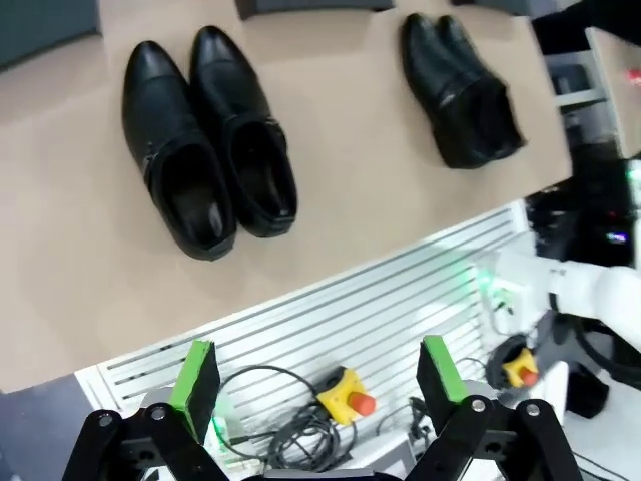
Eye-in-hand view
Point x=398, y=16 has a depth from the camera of 20.5 inches.
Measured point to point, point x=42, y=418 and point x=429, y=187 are 63.3 inches apart.
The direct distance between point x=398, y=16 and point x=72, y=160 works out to 21.3 inches.
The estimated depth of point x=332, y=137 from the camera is 19.1 inches.
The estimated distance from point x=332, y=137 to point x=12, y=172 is 16.9 inches.
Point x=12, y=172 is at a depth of 12.8 inches.
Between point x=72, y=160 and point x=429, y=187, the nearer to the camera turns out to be point x=72, y=160.
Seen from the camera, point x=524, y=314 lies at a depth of 29.2 inches.
